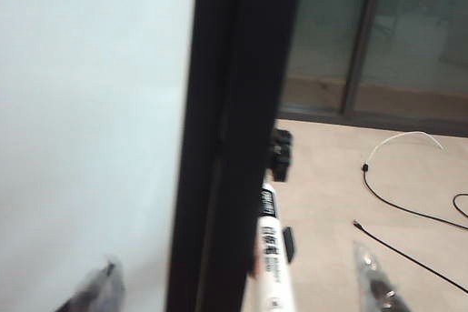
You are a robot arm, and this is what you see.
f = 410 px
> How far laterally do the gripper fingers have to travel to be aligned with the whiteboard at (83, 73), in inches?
Estimate: 2.7 in left.
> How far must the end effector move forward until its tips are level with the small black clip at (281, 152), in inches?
Looks like 3.2 in.
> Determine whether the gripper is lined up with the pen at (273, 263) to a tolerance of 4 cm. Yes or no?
no
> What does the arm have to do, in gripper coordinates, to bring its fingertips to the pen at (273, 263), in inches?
The gripper should go 0.2 in right, 2.9 in down and 2.3 in forward.
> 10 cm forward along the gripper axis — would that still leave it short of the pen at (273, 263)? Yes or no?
no
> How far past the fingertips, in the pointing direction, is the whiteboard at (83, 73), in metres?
Approx. 0.081 m.
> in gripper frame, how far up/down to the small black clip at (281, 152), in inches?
It's 1.1 in down in the gripper's frame.
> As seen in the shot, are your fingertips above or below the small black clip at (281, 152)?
In the shot, the fingertips are below the small black clip at (281, 152).
